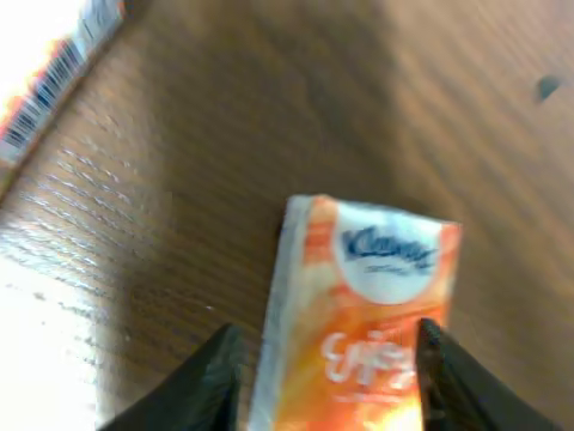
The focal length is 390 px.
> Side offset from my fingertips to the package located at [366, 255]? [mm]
right 12 millimeters
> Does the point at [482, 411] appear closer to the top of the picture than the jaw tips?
no
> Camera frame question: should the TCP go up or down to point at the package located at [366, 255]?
up
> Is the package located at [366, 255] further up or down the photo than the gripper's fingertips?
up
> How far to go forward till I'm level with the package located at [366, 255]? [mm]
approximately 16 millimeters
